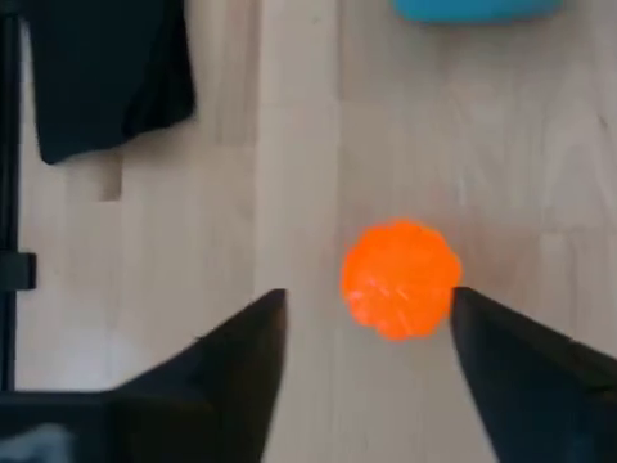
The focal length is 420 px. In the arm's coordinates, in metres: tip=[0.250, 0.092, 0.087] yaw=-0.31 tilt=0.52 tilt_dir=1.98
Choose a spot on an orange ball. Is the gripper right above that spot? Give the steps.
Orange ball: at (401, 279)
Going straight down, the gripper lands at: (409, 283)
Gap right in the image ~ -0.003 m
Gap up in the image ~ 0.001 m
Image right, in the arm's axes = (cos(yaw), sin(yaw)) = (cos(-0.31), sin(-0.31)) = (0.952, -0.305)
Image up, in the arm's axes = (-sin(yaw), cos(yaw)) = (0.305, 0.952)
Move = gap right * image right + gap up * image up = -0.003 * (0.952, -0.305) + 0.001 * (0.305, 0.952) = (-0.003, 0.002) m
Goal = tip + move = (0.250, 0.092) + (-0.003, 0.002) = (0.247, 0.094) m
Length of the move = sqrt((-0.003)**2 + 0.002**2) = 0.004 m
Lined up (within 0.02 m)? 0.004 < 0.02, so yes
